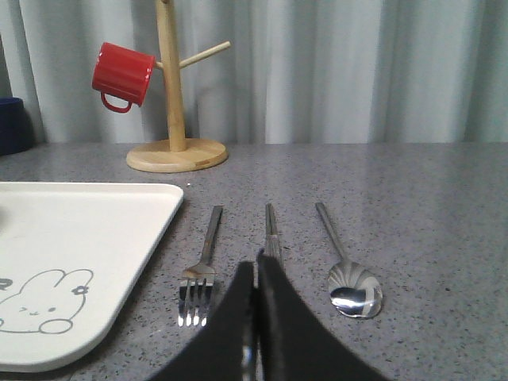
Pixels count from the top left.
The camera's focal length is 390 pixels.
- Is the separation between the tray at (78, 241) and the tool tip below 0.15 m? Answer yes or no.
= no
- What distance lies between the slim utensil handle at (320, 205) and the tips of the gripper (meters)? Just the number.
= 0.308
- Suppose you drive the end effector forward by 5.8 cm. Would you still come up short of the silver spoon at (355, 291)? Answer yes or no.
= yes
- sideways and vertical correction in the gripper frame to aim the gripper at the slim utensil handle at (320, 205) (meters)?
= 0.068 to the right, 0.100 down
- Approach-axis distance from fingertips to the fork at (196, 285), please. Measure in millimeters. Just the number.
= 125
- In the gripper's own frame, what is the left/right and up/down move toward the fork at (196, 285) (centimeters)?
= 4.1 to the left, 8.8 down
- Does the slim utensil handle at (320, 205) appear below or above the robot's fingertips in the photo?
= above
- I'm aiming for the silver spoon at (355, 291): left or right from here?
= right
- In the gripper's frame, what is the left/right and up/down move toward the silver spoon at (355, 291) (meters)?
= 0.068 to the right, 0.096 down
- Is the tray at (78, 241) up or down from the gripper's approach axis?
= down
